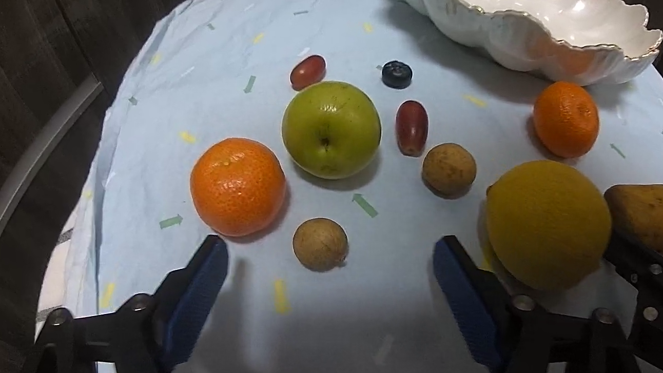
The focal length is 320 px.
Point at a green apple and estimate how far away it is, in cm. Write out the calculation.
Location: (332, 127)
Endpoints: (308, 86), (355, 173)
Size in the image = sqrt((355 - 308)**2 + (173 - 86)**2) = 99 px
Real size ~ 4.6 cm
Depth = focal length * real size / size in the image = 320 * 4.6 / 99 = 14.9 cm
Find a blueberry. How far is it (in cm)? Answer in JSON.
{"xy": [397, 74], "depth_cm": 20.2}
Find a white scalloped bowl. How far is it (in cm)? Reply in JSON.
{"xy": [531, 8], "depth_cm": 27.3}
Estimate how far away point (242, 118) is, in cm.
19.6
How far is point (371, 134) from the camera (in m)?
0.143
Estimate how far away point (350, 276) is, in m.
0.132
